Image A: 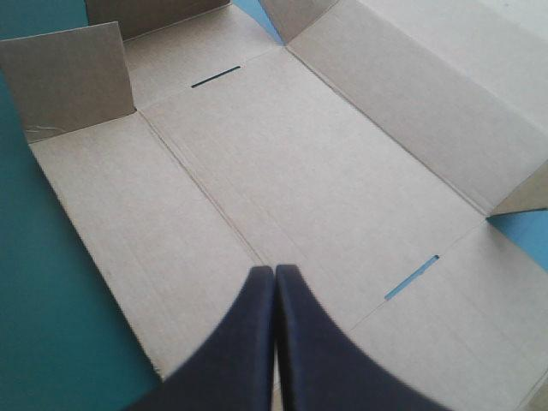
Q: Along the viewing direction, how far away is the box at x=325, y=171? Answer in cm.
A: About 37.8 centimeters.
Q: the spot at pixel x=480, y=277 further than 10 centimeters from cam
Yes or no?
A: Yes.
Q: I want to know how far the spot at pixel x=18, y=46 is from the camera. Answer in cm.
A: About 32.3 centimeters.
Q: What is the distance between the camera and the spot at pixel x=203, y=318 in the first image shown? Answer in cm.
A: About 29.3 centimeters.
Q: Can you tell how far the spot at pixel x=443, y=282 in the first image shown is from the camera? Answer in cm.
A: About 32.3 centimeters.
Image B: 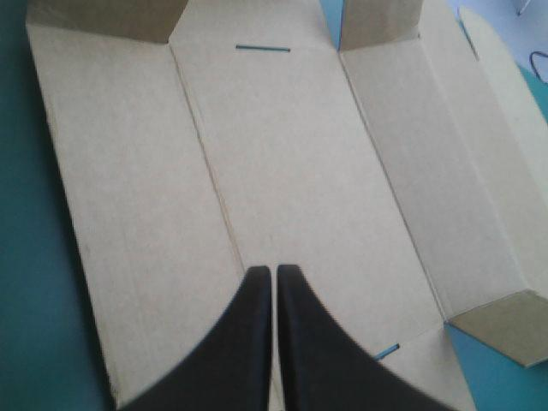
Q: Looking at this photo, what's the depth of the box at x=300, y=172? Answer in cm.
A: About 34.9 centimeters.
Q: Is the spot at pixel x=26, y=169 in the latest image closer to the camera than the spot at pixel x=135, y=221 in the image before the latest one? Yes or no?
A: Yes.
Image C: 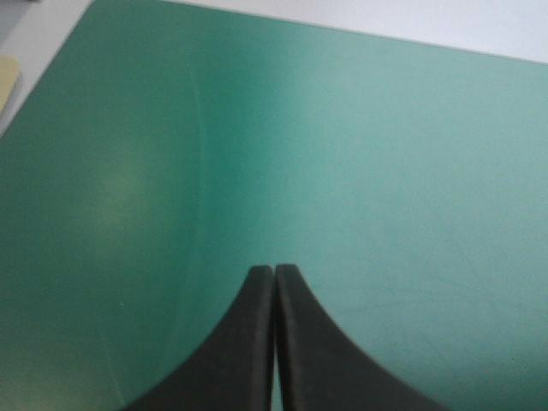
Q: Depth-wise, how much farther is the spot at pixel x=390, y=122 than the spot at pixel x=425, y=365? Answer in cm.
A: About 13.2 centimeters.
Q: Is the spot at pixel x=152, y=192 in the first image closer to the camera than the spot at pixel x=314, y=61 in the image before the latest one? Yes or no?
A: Yes.
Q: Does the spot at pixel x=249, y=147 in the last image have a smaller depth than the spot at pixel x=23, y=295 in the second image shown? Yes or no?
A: No.
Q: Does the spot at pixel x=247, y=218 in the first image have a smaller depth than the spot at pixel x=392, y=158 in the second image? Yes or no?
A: Yes.
